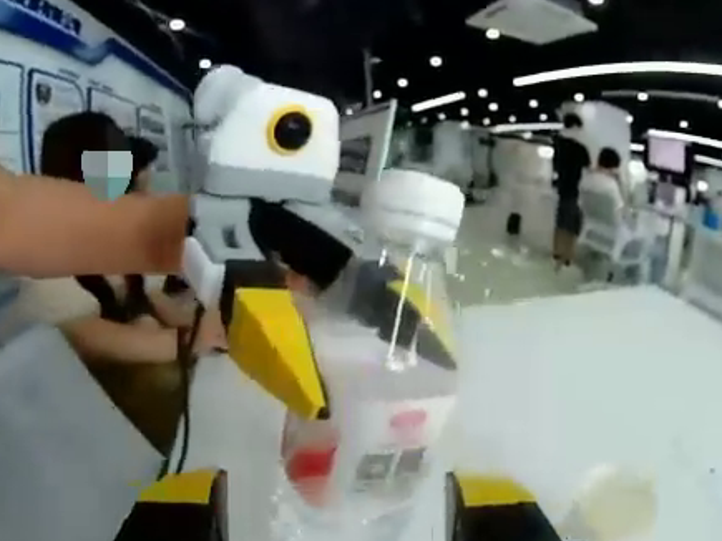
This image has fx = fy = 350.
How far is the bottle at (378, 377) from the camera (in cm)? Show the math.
True span ≈ 4.5 cm
Edge pixels: (318, 367), (456, 391)
Span in pixels = √((456 - 318)² + (391 - 367)²) = 140 px
Distance = focal length × true span / span in pixels = 350 × 4.5 / 140 = 11.2 cm
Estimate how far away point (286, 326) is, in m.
0.12
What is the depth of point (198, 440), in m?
0.36
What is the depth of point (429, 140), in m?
4.68
